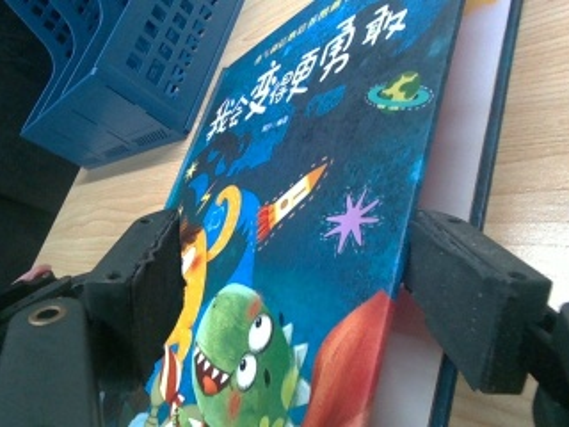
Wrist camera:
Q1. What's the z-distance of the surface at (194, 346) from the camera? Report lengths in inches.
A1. 6.7 in.

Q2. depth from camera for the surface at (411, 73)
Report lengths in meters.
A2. Close to 0.135 m.

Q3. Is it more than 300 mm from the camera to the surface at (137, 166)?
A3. yes

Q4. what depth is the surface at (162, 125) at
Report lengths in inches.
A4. Close to 12.6 in.

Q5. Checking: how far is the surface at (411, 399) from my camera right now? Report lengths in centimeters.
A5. That's 10.0 cm.

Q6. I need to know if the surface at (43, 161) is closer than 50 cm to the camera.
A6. no

